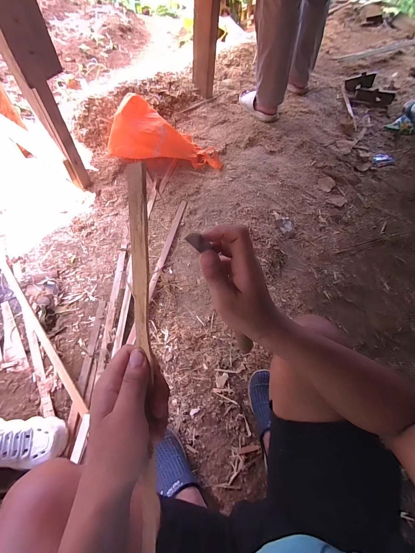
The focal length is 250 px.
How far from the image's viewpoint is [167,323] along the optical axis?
817 millimetres

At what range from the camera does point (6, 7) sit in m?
0.593

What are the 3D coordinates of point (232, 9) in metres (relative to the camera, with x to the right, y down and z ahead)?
(0.185, -1.994, 1.876)

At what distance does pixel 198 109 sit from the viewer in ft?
4.543

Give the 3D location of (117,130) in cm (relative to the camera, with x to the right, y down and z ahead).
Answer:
(-36.3, -59.4, 102.0)

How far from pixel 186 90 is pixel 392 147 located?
1119mm

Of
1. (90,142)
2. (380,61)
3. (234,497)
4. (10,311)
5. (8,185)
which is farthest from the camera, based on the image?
(380,61)

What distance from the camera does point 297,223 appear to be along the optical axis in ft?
3.444

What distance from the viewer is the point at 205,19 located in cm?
112.5

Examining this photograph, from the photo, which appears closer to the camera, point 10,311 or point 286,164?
point 10,311

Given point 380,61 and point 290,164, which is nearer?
point 290,164

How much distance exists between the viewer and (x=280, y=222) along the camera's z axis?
103.5 centimetres

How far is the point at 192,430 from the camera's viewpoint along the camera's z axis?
2.180ft

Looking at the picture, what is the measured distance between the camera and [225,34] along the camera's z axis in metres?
1.776

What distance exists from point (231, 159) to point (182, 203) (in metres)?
0.380

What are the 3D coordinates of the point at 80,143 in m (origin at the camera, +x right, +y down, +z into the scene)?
(-0.548, -0.571, 1.082)

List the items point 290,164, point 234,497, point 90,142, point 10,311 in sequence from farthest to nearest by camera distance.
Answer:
1. point 290,164
2. point 90,142
3. point 10,311
4. point 234,497

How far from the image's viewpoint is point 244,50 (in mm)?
1604

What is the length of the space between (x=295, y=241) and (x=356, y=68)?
1.506m

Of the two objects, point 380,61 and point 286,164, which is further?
point 380,61

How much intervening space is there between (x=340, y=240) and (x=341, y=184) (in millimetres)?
325

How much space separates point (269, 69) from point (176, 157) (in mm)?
602

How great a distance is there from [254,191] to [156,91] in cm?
74.7
